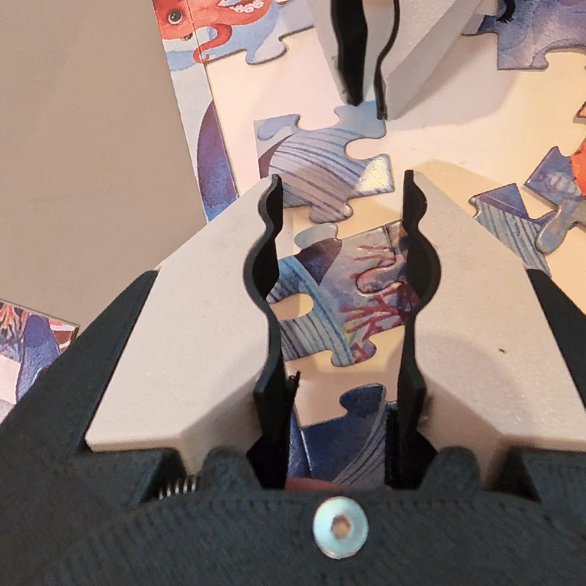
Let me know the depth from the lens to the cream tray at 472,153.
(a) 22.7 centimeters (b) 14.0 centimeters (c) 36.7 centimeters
b
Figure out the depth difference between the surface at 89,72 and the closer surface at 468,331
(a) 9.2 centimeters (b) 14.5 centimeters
a
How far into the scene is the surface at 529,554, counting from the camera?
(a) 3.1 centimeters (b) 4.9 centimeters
b
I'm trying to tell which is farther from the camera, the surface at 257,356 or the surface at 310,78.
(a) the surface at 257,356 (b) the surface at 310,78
b
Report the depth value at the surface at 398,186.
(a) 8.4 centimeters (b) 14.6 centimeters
b
